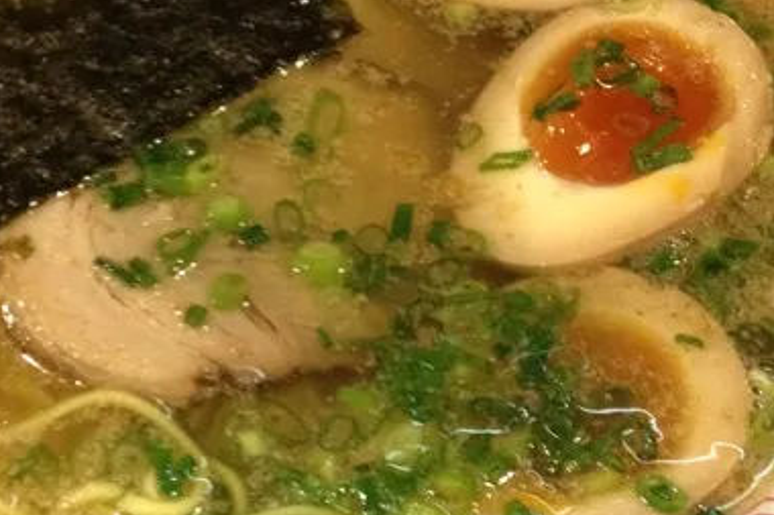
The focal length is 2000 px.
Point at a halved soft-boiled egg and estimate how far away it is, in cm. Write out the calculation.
Pixel: (612, 129)
Edges: (461, 218), (754, 43)
Apparent size = √((754 - 461)² + (218 - 43)²) = 341 px
Actual size ≈ 5.4 cm
Depth = focal length · actual size / apparent size = 2000 · 5.4 / 341 = 31.7 cm
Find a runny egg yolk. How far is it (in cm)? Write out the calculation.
Pixel: (622, 104)
Edges: (526, 133), (720, 76)
Apparent size = √((720 - 526)² + (133 - 76)²) = 202 px
Actual size ≈ 3.2 cm
Depth = focal length · actual size / apparent size = 2000 · 3.2 / 202 = 31.7 cm
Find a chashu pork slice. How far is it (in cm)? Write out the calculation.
Pixel: (280, 298)
Edges: (23, 347), (438, 151)
Apparent size = √((438 - 23)² + (347 - 151)²) = 459 px
Actual size ≈ 7.2 cm
Depth = focal length · actual size / apparent size = 2000 · 7.2 / 459 = 31.4 cm
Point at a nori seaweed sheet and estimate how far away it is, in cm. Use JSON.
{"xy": [51, 82], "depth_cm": 33.5}
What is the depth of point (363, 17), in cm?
34.3
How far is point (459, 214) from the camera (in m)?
0.317
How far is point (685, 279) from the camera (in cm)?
30.5
